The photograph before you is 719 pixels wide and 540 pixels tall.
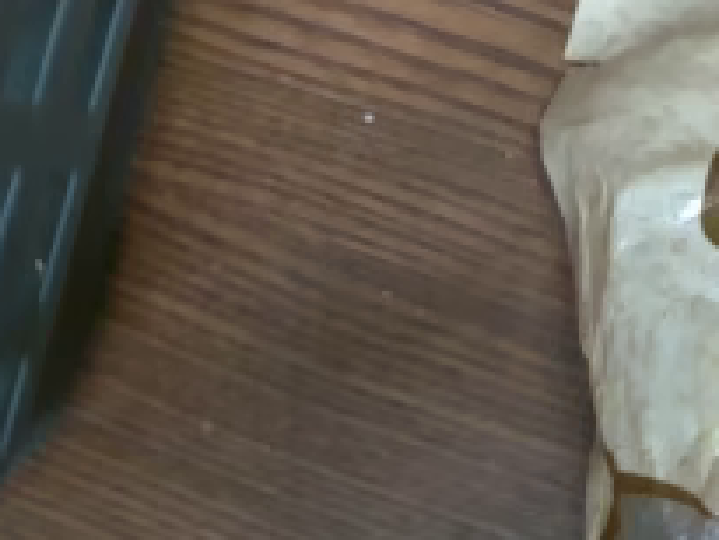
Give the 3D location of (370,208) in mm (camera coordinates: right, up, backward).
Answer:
(3, 14, -258)

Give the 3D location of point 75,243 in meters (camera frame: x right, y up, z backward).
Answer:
(-0.053, 0.005, -0.236)

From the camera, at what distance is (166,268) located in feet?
0.90

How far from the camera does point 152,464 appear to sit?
276 mm

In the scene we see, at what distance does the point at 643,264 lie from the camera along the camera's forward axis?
20.6 centimetres

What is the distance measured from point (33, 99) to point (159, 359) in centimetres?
9.0

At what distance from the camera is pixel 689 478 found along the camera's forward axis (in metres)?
0.19

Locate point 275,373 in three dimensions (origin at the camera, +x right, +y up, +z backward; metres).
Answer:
(-0.018, -0.023, -0.266)

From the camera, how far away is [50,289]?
0.23 meters

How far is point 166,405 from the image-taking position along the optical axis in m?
0.27

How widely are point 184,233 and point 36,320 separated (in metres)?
0.05

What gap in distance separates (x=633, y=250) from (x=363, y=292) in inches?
2.85

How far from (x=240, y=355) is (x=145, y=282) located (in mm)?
27

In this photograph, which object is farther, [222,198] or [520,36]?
[222,198]

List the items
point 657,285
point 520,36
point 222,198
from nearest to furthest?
point 657,285, point 520,36, point 222,198

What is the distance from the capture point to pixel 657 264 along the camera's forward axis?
0.670ft

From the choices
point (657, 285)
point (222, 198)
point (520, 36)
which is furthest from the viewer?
point (222, 198)

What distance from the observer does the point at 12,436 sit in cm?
23.5

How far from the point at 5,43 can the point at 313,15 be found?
8.9cm

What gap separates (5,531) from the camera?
0.29 metres

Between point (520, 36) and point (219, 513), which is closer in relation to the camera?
point (520, 36)

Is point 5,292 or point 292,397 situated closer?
point 5,292

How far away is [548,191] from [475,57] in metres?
0.03
